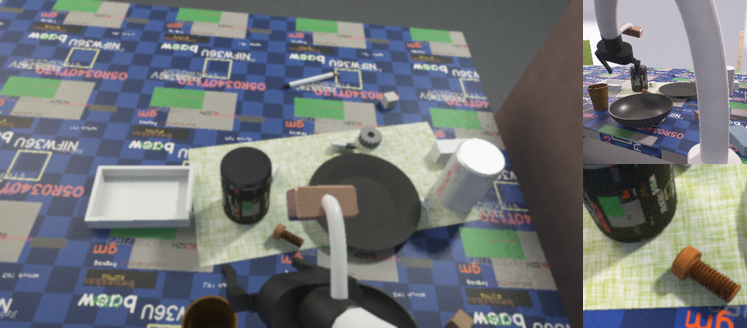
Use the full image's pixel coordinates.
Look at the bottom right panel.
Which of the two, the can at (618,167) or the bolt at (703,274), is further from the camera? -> the bolt
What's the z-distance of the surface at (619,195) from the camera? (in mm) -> 200 mm
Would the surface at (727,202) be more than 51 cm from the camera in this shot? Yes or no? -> no
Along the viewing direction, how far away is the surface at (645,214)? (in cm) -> 22.9 cm
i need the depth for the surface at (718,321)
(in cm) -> 23.5 cm
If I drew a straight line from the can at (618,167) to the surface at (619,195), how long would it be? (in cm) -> 2.6 cm
